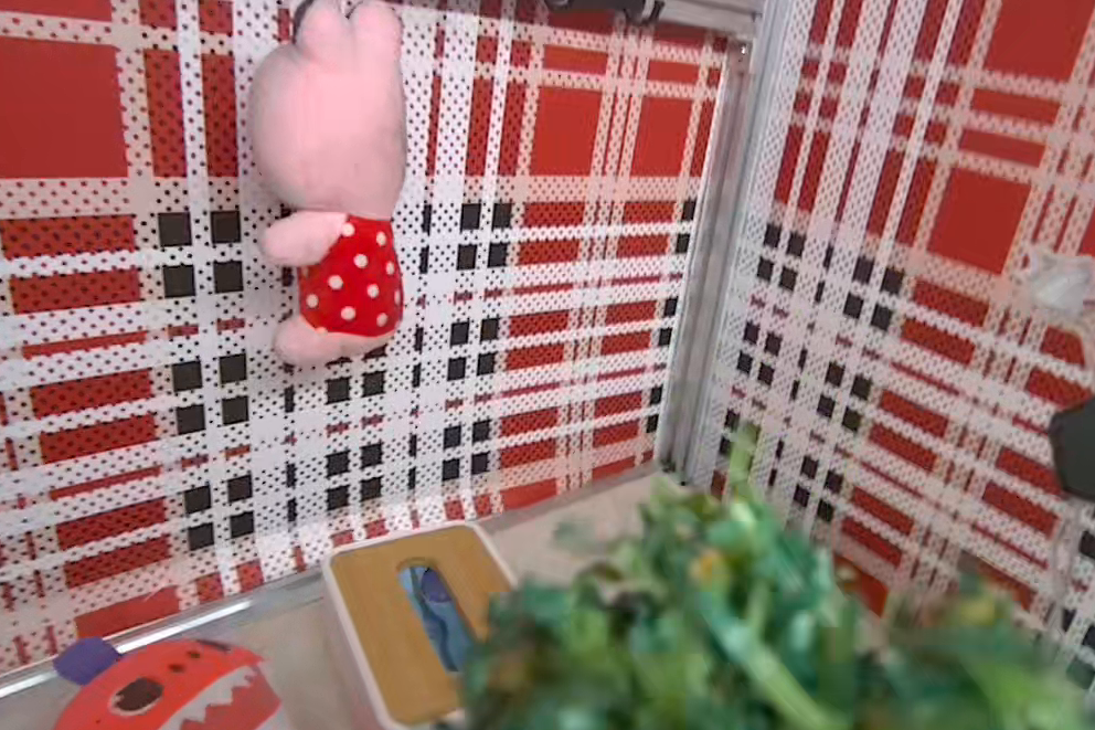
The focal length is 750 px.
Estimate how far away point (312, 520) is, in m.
0.66
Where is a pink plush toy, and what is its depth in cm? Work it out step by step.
Location: (330, 105)
Edges: (269, 184), (401, 178)
Size in the image = √((401 − 269)² + (184 − 178)²) = 132 px
True size ≈ 7.4 cm
Depth = focal length × true size / size in the image = 750 × 7.4 / 132 = 42.0 cm
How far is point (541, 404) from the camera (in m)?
0.77
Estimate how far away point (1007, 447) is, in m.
0.64
